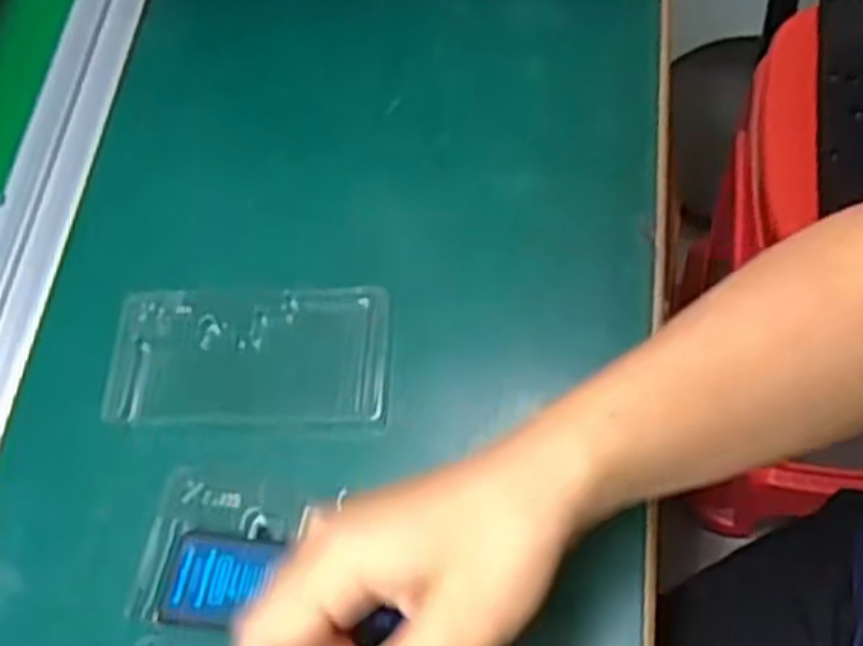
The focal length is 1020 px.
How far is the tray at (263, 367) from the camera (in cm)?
47.9
